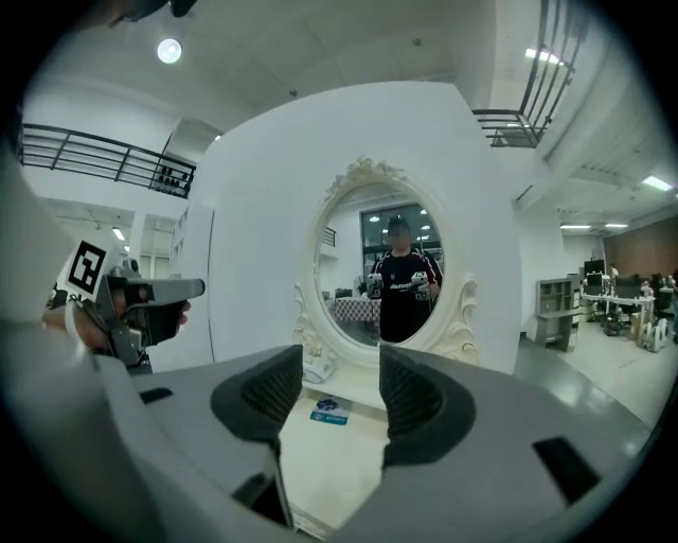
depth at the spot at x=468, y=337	33.7 cm
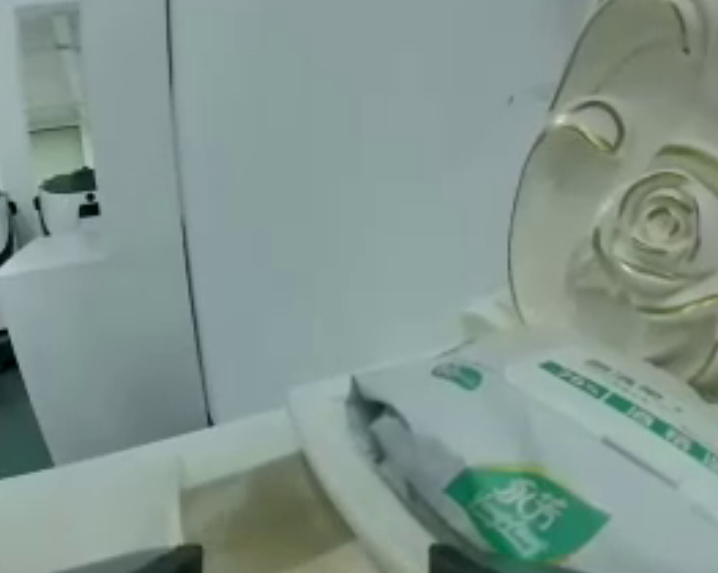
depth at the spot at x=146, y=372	126.2 cm
